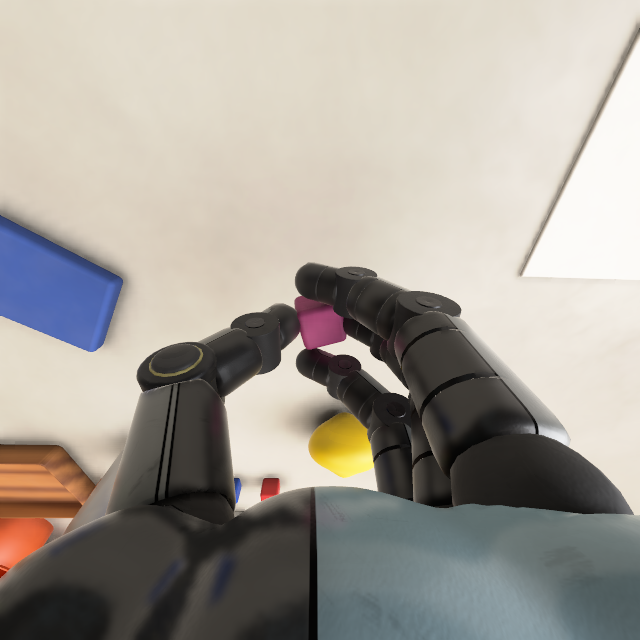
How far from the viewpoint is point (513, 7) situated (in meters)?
0.15

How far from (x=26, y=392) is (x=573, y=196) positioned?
0.64 m

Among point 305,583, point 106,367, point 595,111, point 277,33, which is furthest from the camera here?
point 106,367

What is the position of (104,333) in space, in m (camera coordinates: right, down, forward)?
(-0.231, 0.014, 0.255)

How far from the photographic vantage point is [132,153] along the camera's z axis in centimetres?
18.2

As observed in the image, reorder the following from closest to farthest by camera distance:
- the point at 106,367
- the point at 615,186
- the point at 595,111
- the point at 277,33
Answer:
1. the point at 277,33
2. the point at 595,111
3. the point at 615,186
4. the point at 106,367

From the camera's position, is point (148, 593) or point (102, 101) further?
point (102, 101)

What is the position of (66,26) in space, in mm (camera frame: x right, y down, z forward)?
(-158, -183, 148)

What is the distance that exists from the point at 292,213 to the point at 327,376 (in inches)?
5.58

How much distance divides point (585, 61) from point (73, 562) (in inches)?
12.63

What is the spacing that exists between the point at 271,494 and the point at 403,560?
47.3 cm

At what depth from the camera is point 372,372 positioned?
0.984 ft

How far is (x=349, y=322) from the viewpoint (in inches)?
5.90

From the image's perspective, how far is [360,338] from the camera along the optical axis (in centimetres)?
14.7

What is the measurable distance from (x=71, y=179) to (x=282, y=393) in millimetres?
287

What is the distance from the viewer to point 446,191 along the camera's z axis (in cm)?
19.8

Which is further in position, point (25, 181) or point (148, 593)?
point (25, 181)

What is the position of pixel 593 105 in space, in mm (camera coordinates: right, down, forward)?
(197, -155, 171)

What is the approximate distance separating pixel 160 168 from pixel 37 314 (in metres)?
0.19

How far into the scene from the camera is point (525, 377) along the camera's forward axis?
1.011 ft

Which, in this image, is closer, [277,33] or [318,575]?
[318,575]

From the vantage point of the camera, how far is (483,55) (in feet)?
0.52

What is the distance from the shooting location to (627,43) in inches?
6.13
